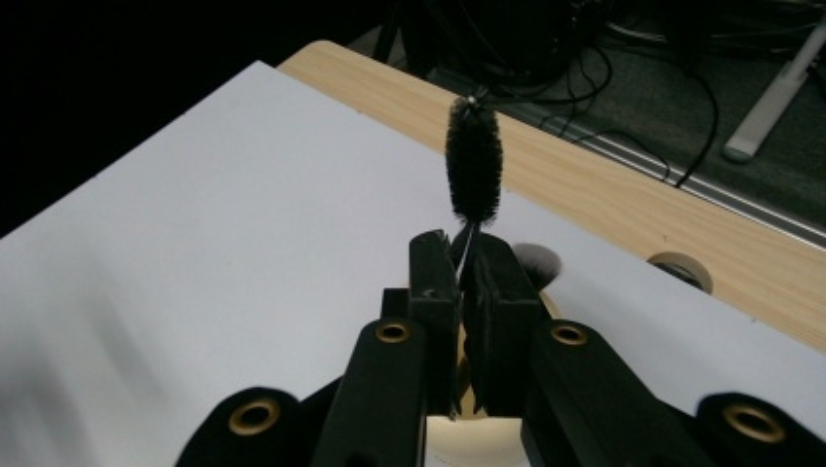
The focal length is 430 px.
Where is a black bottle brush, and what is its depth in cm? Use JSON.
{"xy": [474, 170], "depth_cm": 9.3}
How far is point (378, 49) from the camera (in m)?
1.353
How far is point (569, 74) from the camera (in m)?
1.400
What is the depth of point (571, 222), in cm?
37.3
